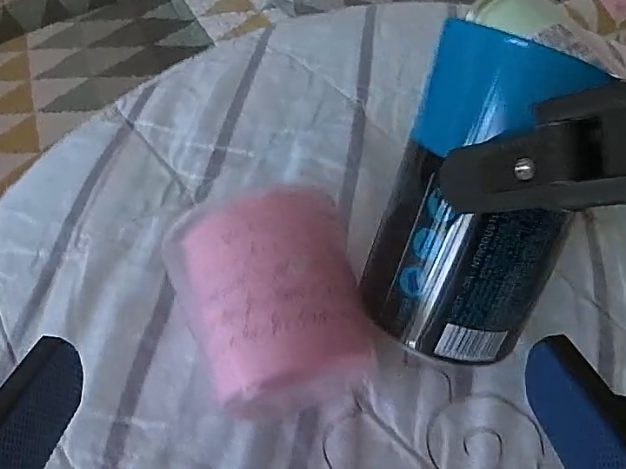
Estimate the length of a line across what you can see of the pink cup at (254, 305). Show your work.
Actual span ~ 5.9 cm
Opposite edges: (190, 326), (353, 274)
Apparent span = sqrt((353 - 190)**2 + (326 - 274)**2) = 171 px
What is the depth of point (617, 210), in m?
0.246
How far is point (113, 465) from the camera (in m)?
0.168
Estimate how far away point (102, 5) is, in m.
1.035
